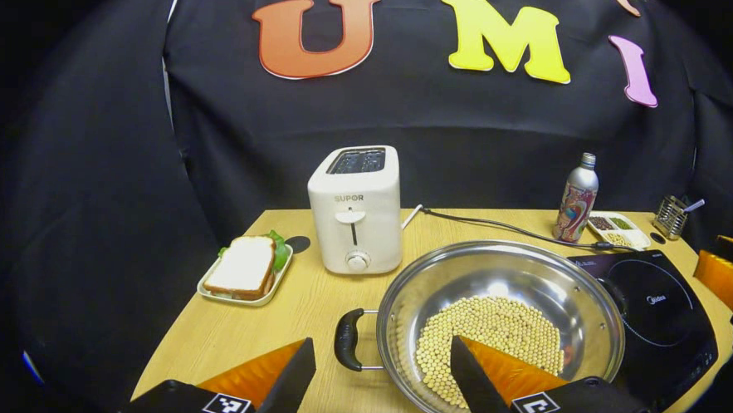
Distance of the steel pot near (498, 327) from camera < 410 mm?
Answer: yep
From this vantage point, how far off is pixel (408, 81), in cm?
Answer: 53.6 cm
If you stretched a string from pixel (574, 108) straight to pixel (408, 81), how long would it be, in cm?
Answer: 44.5 cm
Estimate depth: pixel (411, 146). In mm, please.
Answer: 598 mm
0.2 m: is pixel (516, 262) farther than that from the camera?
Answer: yep
